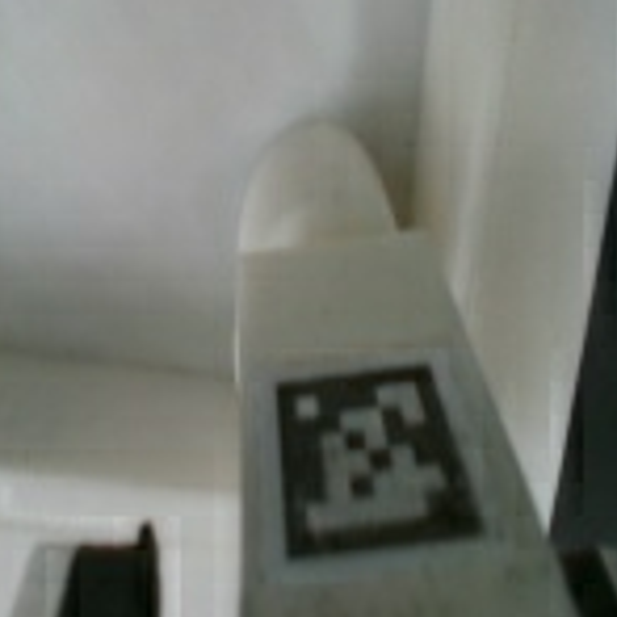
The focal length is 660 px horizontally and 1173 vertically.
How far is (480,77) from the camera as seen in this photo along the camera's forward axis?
0.356 ft

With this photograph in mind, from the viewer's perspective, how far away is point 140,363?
0.145m

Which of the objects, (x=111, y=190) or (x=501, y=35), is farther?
(x=111, y=190)

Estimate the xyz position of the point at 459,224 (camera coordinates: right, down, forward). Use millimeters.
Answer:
(26, -8, 115)

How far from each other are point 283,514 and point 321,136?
0.065 metres

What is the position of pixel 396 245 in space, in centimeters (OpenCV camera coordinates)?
(1.4, -0.6, 10.4)

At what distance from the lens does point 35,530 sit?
0.124 metres

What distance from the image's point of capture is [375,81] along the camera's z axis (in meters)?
0.134

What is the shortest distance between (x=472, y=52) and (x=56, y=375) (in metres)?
0.092

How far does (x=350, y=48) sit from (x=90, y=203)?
0.056 m

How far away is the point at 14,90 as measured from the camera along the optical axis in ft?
0.423

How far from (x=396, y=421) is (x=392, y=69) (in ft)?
0.203

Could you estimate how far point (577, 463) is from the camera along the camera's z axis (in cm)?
16.2

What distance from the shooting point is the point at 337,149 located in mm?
129

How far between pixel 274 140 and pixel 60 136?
43mm

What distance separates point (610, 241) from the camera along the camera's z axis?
148 mm

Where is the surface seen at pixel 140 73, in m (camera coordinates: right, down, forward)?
(-0.033, -0.026, 0.130)

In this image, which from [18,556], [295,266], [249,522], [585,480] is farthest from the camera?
[585,480]

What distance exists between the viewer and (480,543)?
0.213ft

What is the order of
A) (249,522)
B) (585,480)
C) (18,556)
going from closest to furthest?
(249,522)
(18,556)
(585,480)

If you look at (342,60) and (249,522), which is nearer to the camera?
(249,522)

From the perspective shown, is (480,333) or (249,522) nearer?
(249,522)

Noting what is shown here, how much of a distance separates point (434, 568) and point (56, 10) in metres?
0.098
